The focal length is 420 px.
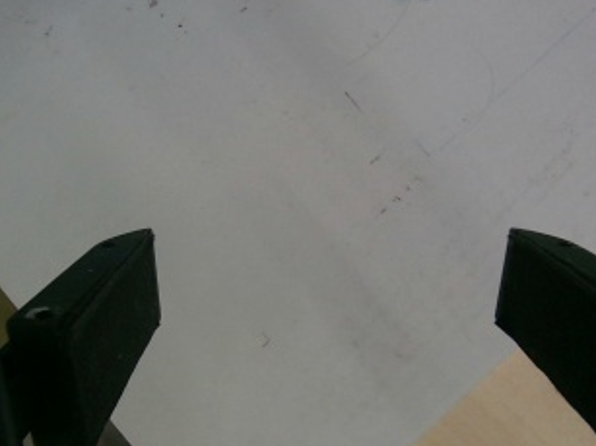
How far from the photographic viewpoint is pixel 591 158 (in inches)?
10.54

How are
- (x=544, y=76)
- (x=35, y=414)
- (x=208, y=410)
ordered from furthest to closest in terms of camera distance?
1. (x=544, y=76)
2. (x=208, y=410)
3. (x=35, y=414)

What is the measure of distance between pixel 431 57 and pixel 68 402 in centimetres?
27.2

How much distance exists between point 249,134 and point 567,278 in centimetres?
21.1

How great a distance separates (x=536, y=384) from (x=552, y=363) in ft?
0.725

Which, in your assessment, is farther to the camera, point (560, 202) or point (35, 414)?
point (560, 202)

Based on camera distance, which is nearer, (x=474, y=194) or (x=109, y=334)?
(x=109, y=334)

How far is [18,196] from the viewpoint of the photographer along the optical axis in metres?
0.253

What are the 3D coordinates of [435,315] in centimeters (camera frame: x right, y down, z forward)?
(8.3, 5.6, 25.7)

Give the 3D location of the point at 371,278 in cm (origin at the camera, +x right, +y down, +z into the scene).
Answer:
(4.5, 3.4, 25.7)

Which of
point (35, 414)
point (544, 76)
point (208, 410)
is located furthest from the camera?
point (544, 76)

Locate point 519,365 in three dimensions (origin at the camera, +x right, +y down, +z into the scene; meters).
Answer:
(0.138, 0.089, 0.264)

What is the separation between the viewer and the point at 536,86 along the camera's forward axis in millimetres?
270

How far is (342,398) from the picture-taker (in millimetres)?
252

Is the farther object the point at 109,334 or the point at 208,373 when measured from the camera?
the point at 208,373

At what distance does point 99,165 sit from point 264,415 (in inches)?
7.16

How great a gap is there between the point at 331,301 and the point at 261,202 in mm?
73

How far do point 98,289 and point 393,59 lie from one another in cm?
24.7

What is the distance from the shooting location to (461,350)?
0.256m

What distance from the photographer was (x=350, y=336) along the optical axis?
0.254 m

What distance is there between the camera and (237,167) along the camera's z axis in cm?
25.9

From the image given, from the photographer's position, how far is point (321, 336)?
254mm

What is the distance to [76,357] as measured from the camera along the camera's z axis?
0.062 metres
